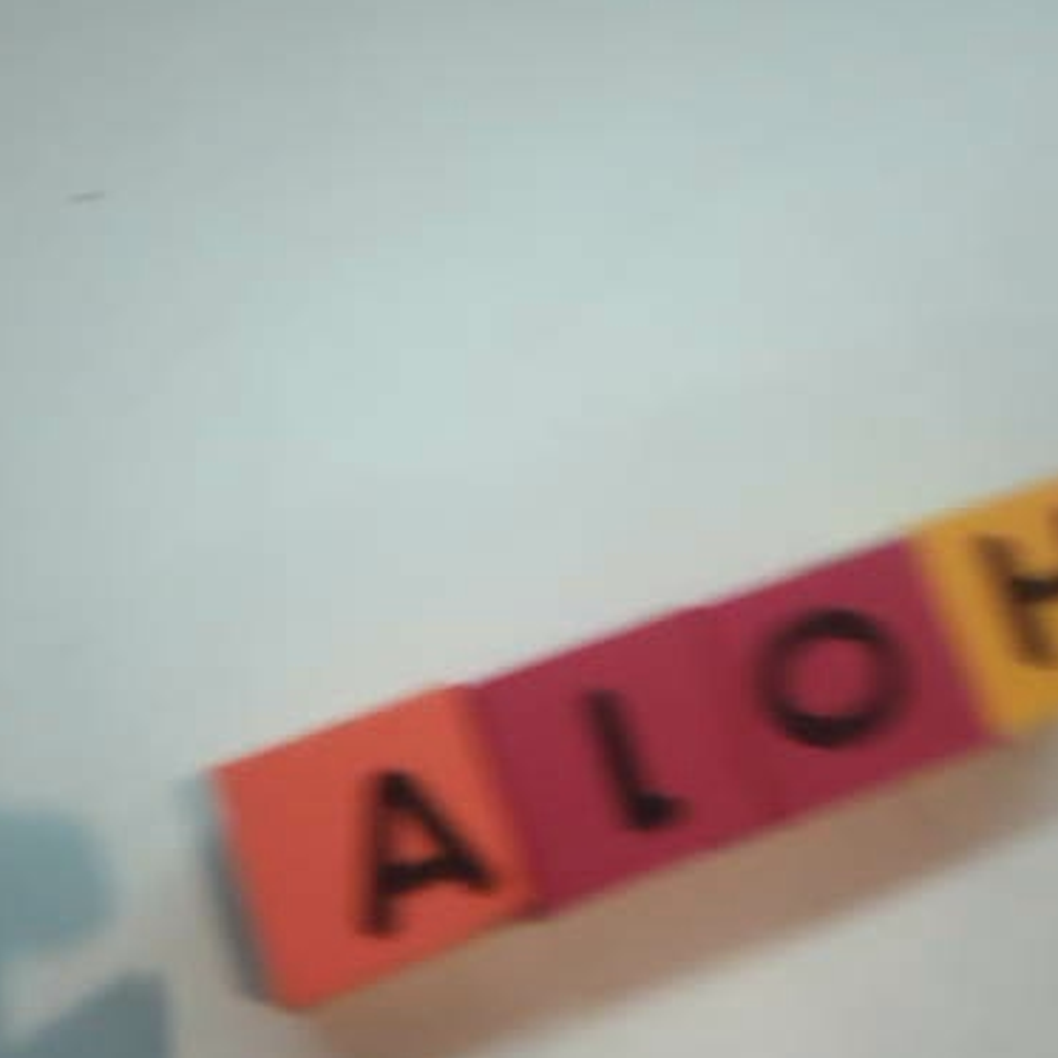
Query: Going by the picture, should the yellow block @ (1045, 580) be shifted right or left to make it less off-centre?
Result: left
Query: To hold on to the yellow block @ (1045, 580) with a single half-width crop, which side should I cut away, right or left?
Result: left
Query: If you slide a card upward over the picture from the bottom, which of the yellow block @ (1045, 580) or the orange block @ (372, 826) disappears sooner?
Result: the orange block
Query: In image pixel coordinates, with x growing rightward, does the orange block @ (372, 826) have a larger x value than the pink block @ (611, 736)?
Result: no
